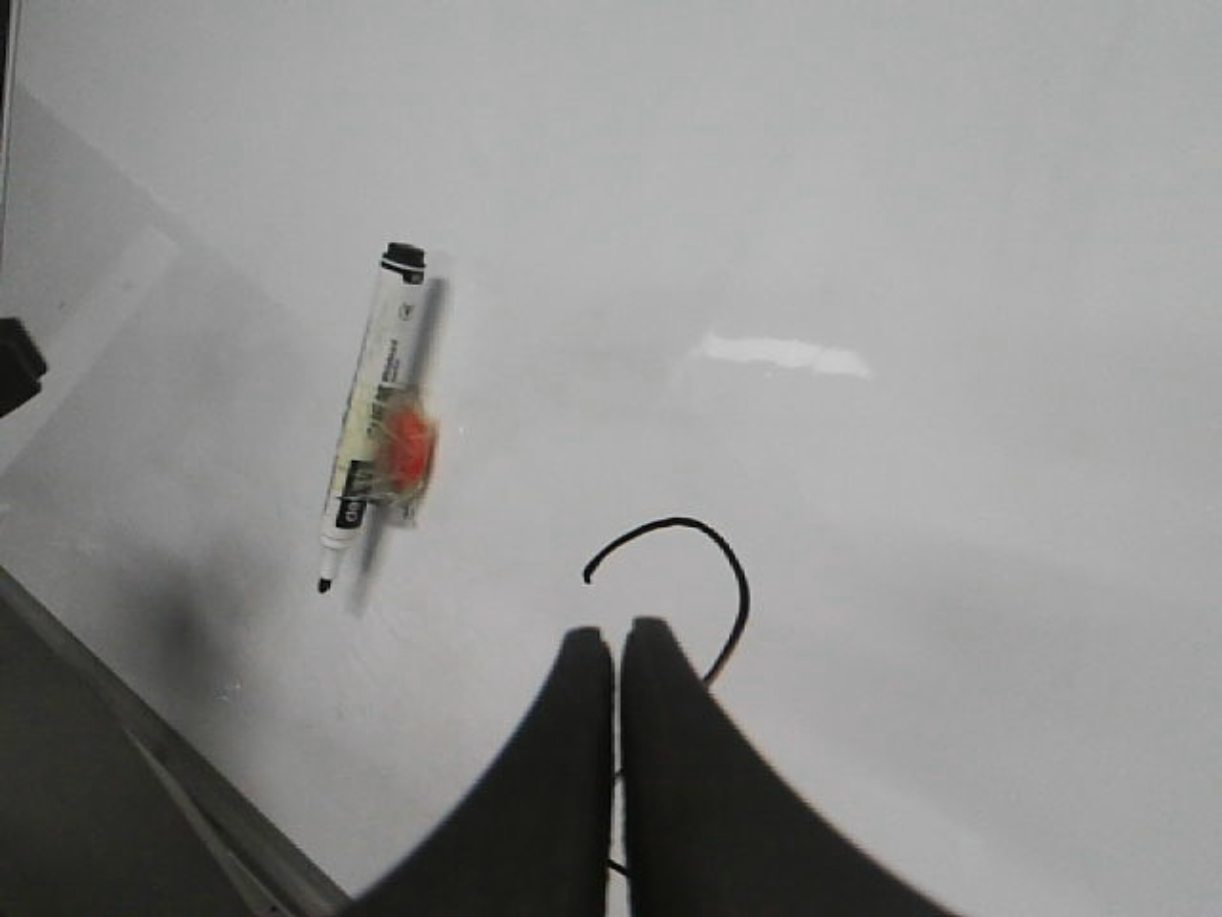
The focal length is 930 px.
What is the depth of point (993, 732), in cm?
21.2
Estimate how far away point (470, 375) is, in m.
0.340
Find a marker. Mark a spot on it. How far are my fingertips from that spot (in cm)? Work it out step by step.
Where the fingertips would meet: at (624, 692), depth ≈ 11.7 cm
Marker: at (377, 419), depth ≈ 34.7 cm
Ahead = object depth - fingertip depth = 34.7 - 11.7 = 23.0 cm
Right of the fingertips ≈ -9.0 cm
Down from the fingertips ≈ -3.9 cm
Straight-line distance = sqrt(ahead^2 + right^2 + down^2) = sqrt(23.0^2 + (-9.0)^2 + (-3.9)^2) = 25.0 cm
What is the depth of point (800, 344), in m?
0.246
